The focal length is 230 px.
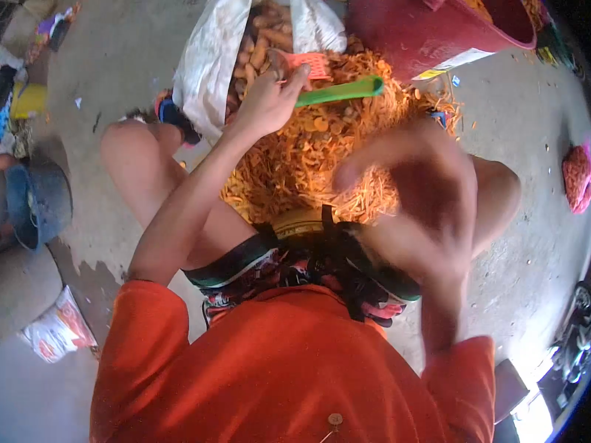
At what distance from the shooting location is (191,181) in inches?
10.15

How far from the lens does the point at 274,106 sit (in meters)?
0.265

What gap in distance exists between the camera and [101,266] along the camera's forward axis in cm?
91.6

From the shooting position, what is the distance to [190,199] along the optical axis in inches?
10.00

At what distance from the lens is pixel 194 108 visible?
0.438 meters

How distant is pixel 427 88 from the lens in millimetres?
628

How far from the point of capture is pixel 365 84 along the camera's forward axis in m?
0.253

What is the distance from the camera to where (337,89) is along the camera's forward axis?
0.874 feet

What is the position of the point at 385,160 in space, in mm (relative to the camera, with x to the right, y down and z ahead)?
(46, -30, 106)

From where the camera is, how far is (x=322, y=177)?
1.953ft
